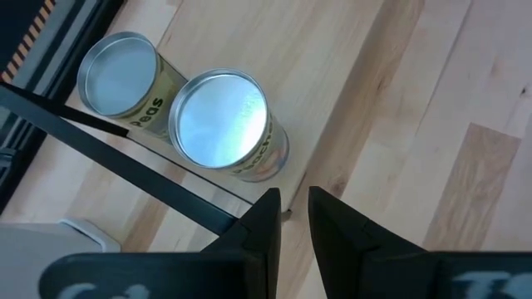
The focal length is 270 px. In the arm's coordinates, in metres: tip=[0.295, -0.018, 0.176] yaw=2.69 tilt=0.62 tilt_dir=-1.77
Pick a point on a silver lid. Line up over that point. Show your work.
Silver lid: pixel (219, 111)
Where the gripper would land: (308, 212)
Error right in the picture ≈ -0.051 m
Error up in the picture ≈ 0.062 m
Picture right, in the arm's axes = (cos(yaw), sin(yaw)) = (cos(2.69), sin(2.69)) = (-0.900, 0.436)
Picture up, in the arm's axes = (-sin(yaw), cos(yaw)) = (-0.436, -0.900)
Move = error right · picture right + error up · picture up = -0.051 · (-0.900, 0.436) + 0.062 · (-0.436, -0.900) = (0.019, -0.078) m
Goal = tip + move = (0.295, -0.018) + (0.019, -0.078) = (0.314, -0.096) m
Distance to move = √(0.019² + (-0.078)²) = 0.080 m
Lined up before moving (within 0.02 m)? 0.080 ≥ 0.02, so no
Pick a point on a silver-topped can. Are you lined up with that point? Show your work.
Silver-topped can: pixel (130, 83)
Where the gripper would land: (308, 212)
Error right in the picture ≈ -0.121 m
Error up in the picture ≈ 0.089 m
Picture right, in the arm's axes = (cos(yaw), sin(yaw)) = (cos(2.69), sin(2.69)) = (-0.900, 0.436)
Picture up, in the arm's axes = (-sin(yaw), cos(yaw)) = (-0.436, -0.900)
Move = error right · picture right + error up · picture up = -0.121 · (-0.900, 0.436) + 0.089 · (-0.436, -0.900) = (0.070, -0.133) m
Goal = tip + move = (0.295, -0.018) + (0.070, -0.133) = (0.365, -0.151) m
Distance to move = √(0.070² + (-0.133)²) = 0.150 m
Lined up (within 0.02 m)? 0.150 ≥ 0.02, so no
